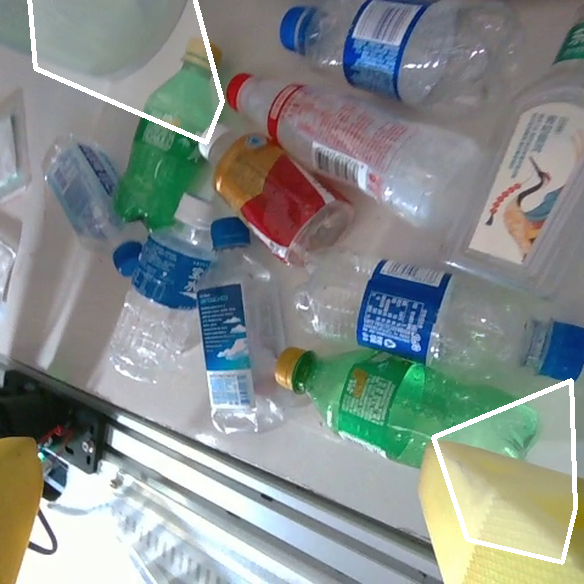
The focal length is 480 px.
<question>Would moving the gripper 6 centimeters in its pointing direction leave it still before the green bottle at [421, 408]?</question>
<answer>Yes.</answer>
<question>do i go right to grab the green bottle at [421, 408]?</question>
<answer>Yes.</answer>
